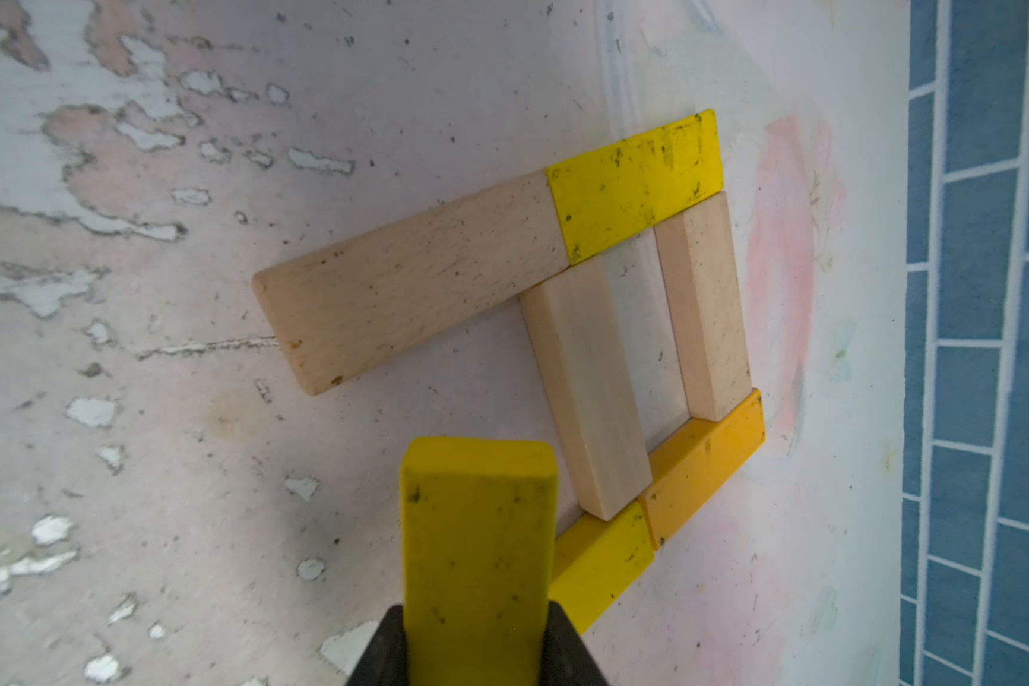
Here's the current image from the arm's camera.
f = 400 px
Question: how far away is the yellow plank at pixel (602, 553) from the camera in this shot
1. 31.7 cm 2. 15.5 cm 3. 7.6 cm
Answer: 2.

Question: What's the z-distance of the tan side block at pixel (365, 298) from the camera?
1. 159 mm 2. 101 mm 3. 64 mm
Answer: 2.

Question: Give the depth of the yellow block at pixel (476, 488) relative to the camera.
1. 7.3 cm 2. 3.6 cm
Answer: 1.

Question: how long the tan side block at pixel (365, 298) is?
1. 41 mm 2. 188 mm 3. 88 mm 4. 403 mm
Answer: 3.

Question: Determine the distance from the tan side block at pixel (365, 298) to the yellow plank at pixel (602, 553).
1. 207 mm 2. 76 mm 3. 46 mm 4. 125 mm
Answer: 4.

